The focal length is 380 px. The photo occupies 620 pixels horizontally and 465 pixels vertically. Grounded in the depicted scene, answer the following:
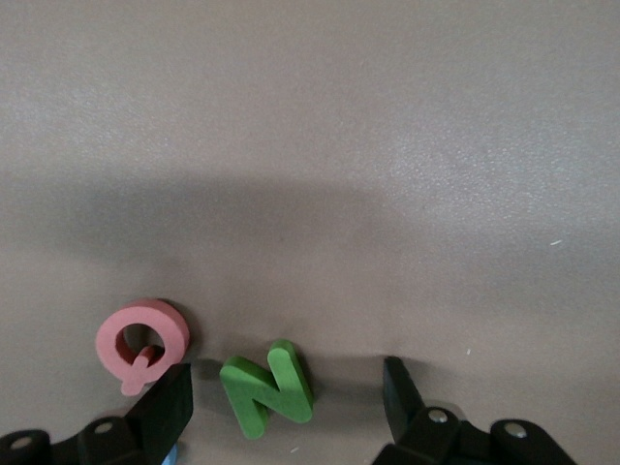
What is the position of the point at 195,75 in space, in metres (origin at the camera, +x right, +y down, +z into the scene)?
(-0.044, -0.060, 0.142)

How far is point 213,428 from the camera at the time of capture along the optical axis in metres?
0.16

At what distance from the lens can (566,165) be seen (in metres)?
0.14

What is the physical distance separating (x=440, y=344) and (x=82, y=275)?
146 mm

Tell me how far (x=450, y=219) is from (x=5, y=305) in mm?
185

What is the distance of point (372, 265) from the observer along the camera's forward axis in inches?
5.70

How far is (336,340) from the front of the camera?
14.9cm

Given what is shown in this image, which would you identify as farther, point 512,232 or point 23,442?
point 512,232

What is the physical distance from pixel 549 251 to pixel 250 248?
0.375 feet

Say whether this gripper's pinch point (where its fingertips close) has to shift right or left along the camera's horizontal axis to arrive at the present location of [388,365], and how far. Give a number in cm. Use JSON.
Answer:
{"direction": "right", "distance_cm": 4.0}

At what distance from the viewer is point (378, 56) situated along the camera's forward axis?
13.7cm

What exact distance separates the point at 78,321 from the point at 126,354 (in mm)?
25

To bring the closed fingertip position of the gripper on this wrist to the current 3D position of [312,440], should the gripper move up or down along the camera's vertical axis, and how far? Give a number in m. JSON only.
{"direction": "down", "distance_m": 0.025}

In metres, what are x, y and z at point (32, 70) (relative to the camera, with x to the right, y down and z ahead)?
(-0.109, -0.064, 0.145)

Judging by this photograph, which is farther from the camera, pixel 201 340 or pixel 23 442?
pixel 201 340

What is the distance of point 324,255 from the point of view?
0.14 m

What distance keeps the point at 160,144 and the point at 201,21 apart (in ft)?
0.16

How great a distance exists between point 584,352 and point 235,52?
176 millimetres

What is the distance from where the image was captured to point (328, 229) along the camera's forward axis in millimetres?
144

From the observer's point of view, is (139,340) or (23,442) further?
(139,340)

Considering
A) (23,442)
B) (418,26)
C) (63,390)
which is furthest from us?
(63,390)

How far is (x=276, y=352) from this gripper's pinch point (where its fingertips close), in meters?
0.03

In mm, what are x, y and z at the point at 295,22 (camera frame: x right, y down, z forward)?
(-6, -78, 138)

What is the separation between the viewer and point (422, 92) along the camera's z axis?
138 mm

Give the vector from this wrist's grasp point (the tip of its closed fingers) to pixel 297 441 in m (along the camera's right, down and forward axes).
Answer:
(0.005, 0.026, -0.010)

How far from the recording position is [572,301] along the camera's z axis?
142mm

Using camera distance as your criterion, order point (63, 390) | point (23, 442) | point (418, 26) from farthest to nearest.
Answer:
1. point (63, 390)
2. point (418, 26)
3. point (23, 442)
